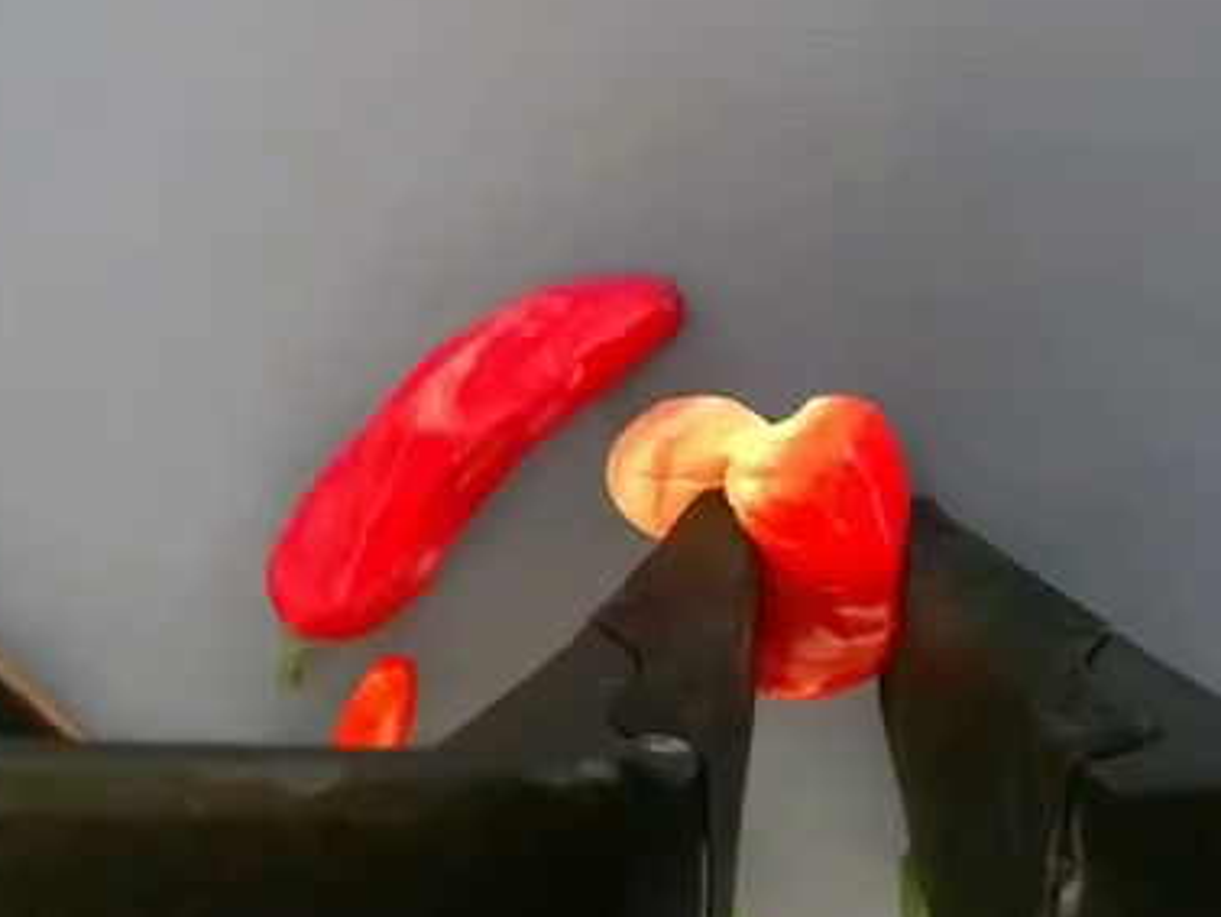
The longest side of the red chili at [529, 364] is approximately 55 mm.
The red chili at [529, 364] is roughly 15 mm across.
